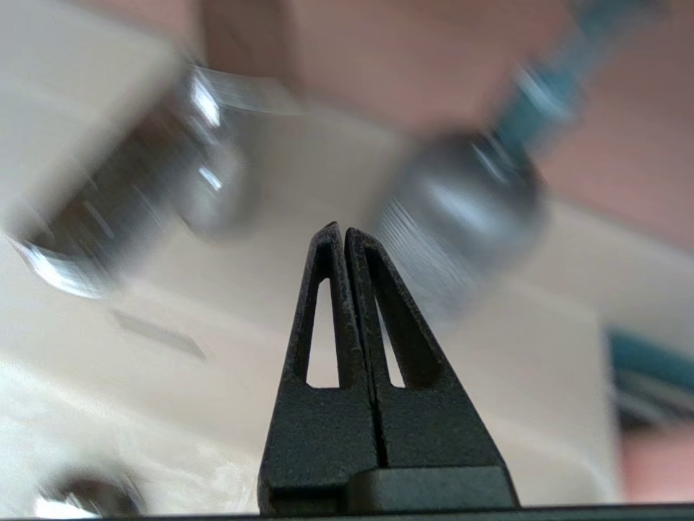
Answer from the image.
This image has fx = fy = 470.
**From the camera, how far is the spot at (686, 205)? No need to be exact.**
0.29 m

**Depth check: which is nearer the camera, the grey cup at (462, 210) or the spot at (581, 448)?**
the grey cup at (462, 210)

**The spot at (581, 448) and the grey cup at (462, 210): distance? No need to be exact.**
0.19 m

